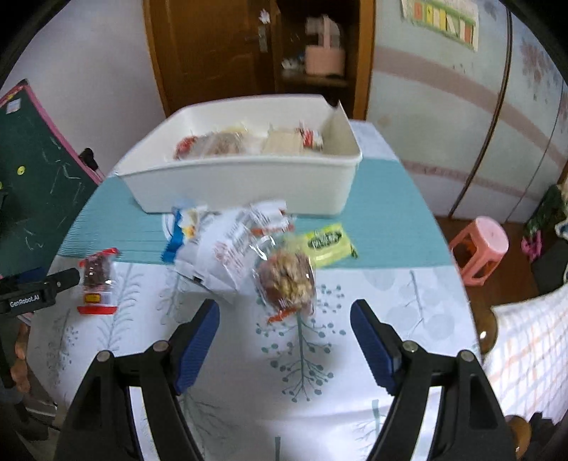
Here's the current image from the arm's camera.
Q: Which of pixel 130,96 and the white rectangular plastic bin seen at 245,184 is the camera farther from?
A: Pixel 130,96, it's more distant.
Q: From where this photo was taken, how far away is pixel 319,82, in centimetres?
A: 69.8 cm from the camera.
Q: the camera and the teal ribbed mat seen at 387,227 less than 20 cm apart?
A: Nope.
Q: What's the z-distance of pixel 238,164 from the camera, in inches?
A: I'd estimate 7.9 in.
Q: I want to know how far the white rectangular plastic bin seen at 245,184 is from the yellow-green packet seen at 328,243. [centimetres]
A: Around 10.7 cm.
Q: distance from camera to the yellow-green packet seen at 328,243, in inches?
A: 8.5 in, roughly.
